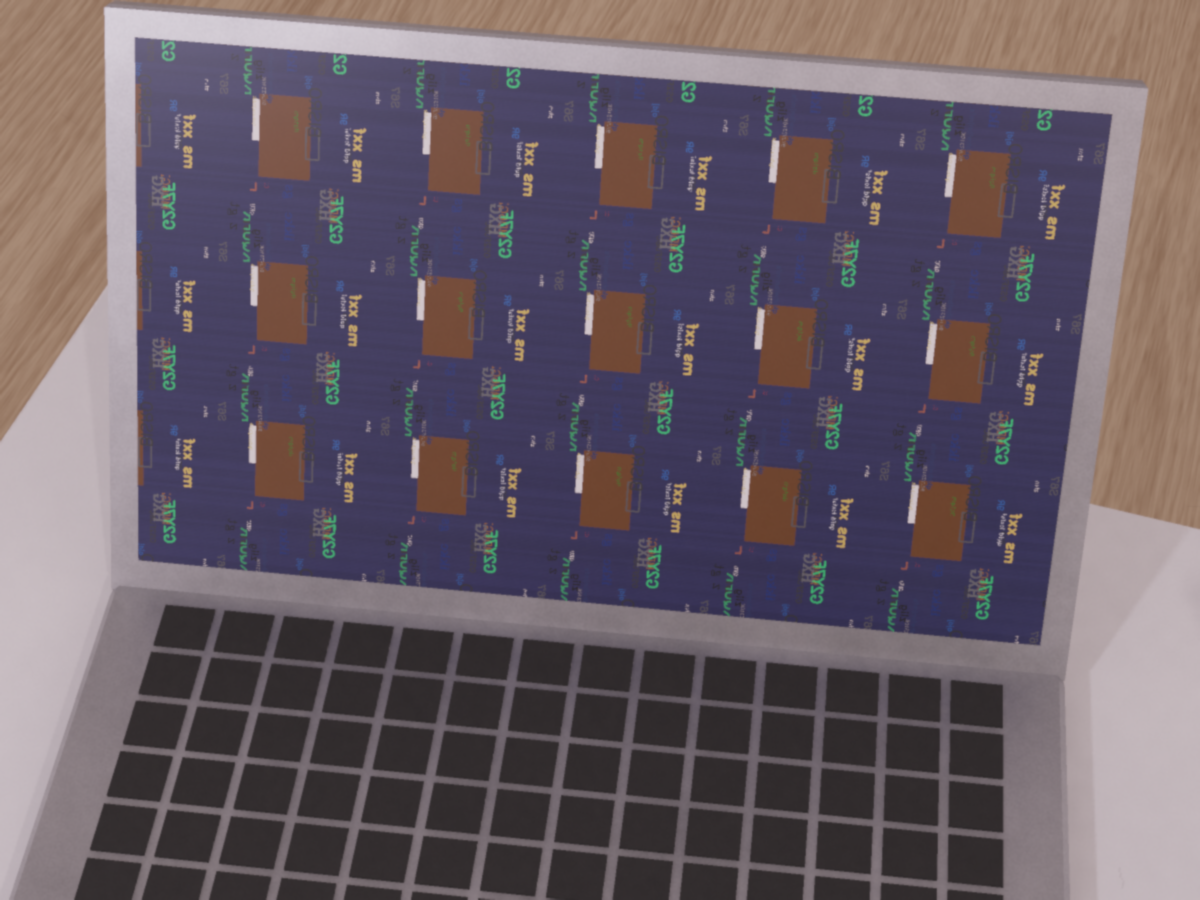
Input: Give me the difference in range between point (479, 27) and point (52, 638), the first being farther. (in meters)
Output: Close to 1.777 m.
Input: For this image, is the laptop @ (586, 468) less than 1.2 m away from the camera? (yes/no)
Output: yes
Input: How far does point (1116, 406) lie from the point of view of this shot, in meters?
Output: Looks like 2.153 m.
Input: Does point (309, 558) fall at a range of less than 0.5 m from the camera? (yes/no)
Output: no
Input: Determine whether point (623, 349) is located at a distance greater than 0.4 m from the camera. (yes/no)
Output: yes
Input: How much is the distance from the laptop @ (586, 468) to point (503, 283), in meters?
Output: I get 0.063 m.
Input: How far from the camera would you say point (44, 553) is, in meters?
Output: Approximately 0.779 m.
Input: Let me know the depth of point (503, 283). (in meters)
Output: The camera is 0.708 m from point (503, 283).
